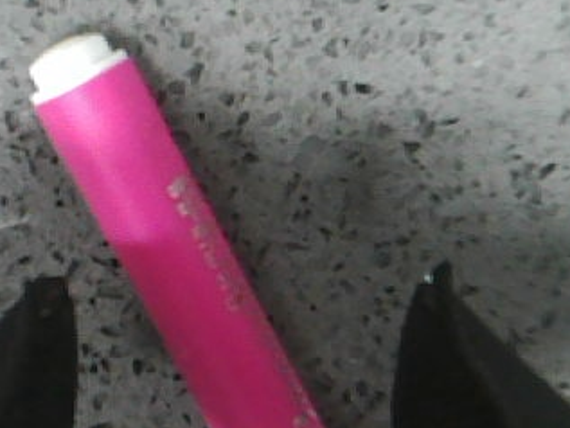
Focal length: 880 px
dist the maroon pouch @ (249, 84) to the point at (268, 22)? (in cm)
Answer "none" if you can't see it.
none

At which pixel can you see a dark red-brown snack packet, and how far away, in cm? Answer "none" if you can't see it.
none

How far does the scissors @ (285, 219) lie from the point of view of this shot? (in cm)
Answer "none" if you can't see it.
none

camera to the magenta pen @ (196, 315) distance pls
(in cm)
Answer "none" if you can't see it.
The camera is 12.9cm from the magenta pen @ (196, 315).

